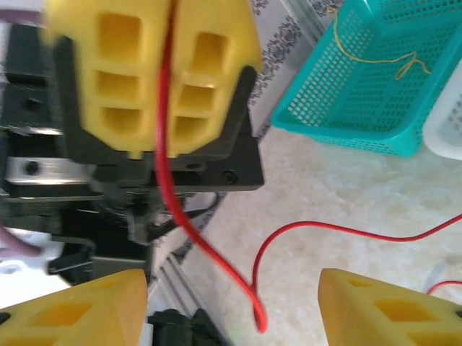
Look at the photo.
(1) The white basket located at <443, 125>, left of the hand or right of it?
Solution: right
(2) how far ahead of the gripper tips is the white basket located at <443, 125> along its axis
(in inches)
Solution: 9.2
